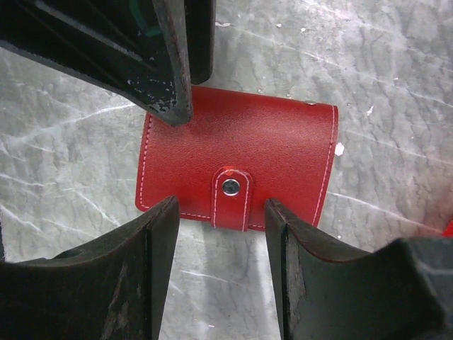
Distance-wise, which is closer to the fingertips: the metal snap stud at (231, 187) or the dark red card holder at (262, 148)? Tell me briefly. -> The nearer one: the metal snap stud.
